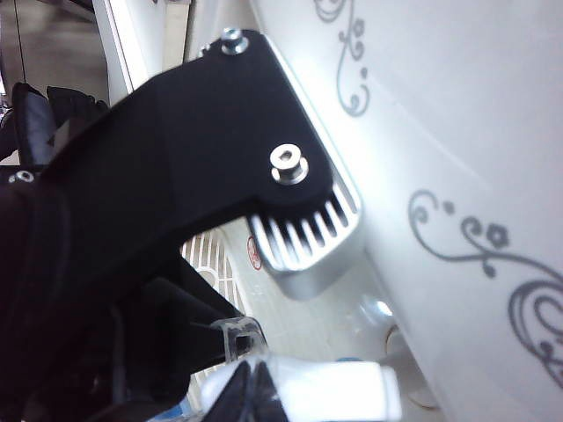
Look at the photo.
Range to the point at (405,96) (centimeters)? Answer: 8.9cm, roughly.
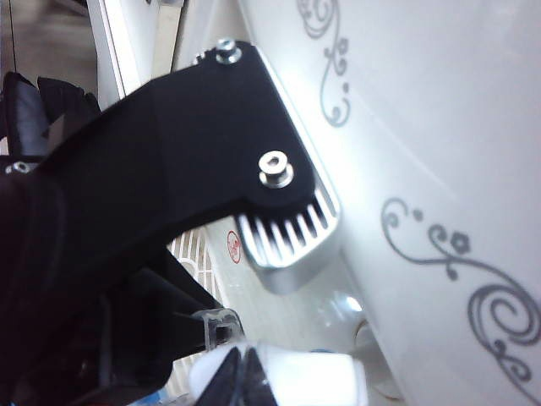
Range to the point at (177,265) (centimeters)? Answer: 15.8cm, roughly.
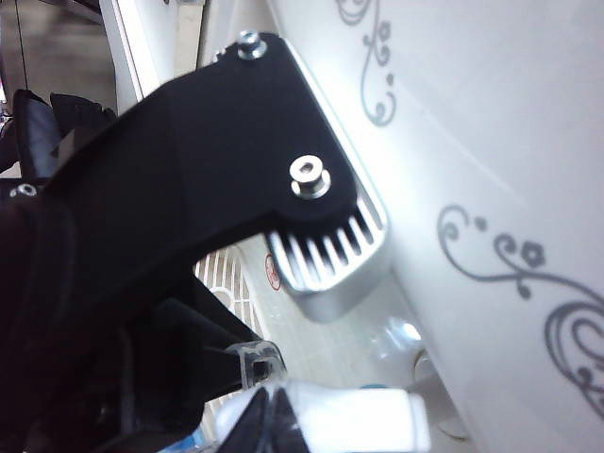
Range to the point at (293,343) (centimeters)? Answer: 30.4cm, roughly.
